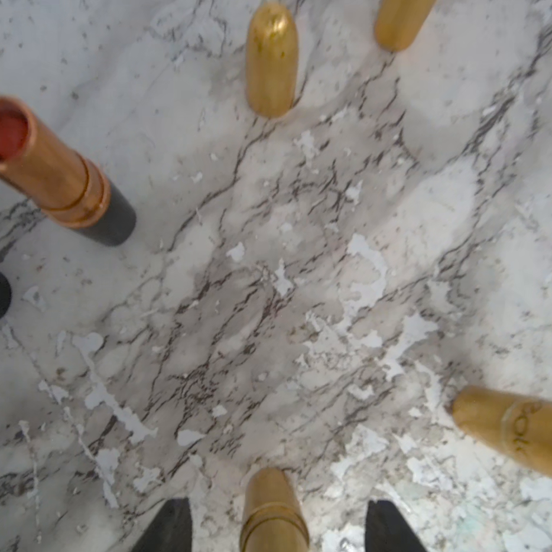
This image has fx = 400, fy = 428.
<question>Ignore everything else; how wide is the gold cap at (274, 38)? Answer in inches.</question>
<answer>0.7 inches</answer>
